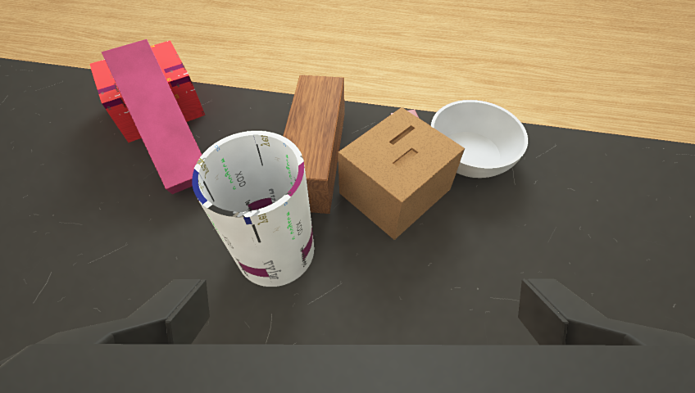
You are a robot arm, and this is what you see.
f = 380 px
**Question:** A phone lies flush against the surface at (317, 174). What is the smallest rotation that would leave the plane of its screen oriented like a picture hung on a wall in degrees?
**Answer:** 89

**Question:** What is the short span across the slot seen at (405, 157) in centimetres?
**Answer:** 1.0

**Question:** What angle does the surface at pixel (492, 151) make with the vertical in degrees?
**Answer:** 90

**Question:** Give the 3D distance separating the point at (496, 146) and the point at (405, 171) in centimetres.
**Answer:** 19.0

